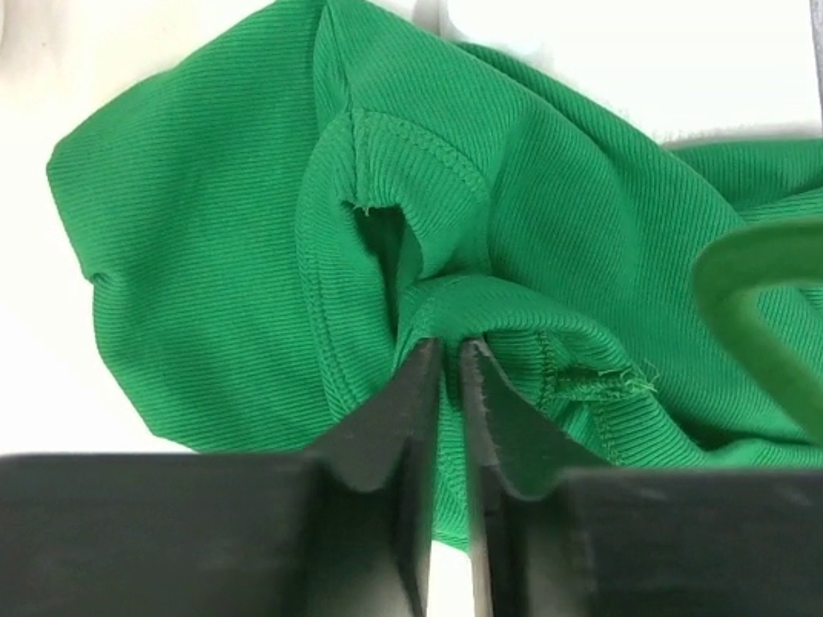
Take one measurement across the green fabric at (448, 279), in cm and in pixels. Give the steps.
True size ≈ 21.3 cm
Opposite edges: (51, 163), (738, 365)
Size in pixels = √((738 − 51)² + (365 − 163)²) = 716 px
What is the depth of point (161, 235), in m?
0.173
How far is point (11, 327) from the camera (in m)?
0.216
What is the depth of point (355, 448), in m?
0.082
